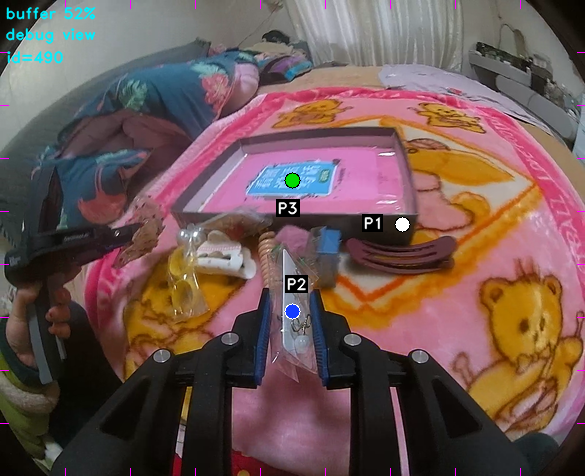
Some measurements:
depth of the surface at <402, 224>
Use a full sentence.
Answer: The surface at <402, 224> is at a depth of 0.183 m.
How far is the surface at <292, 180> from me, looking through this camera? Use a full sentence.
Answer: From where the picture was taken, the surface at <292, 180> is about 0.316 m away.
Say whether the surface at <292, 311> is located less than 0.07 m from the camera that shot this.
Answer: No.
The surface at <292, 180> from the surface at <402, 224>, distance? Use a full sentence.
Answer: The distance from the surface at <292, 180> to the surface at <402, 224> is 0.179 m.
